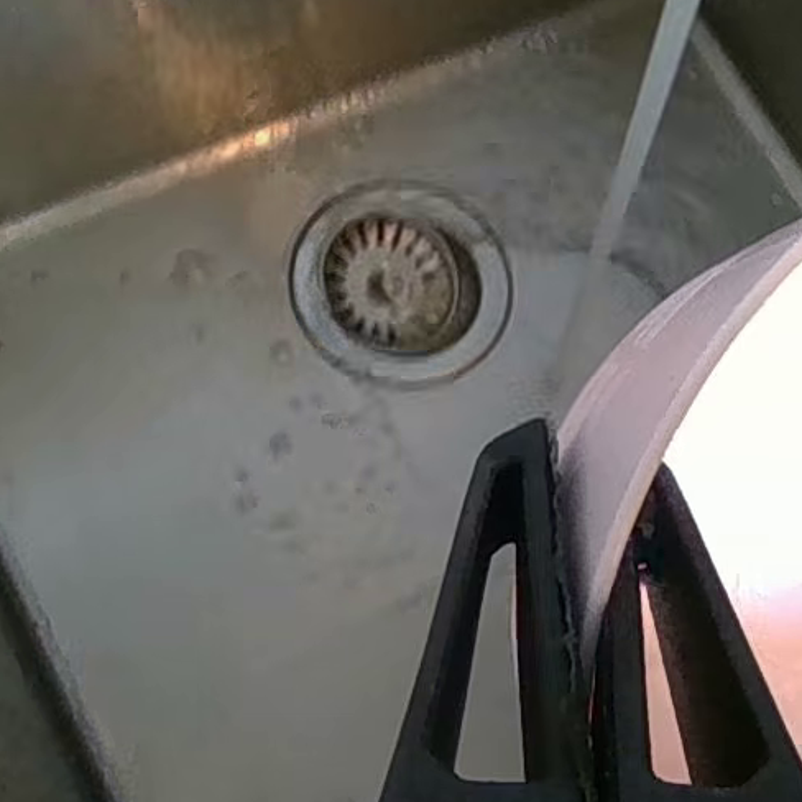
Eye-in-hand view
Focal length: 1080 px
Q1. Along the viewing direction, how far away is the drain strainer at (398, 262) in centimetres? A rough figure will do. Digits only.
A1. 55

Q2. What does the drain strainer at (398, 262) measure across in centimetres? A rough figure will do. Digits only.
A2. 11

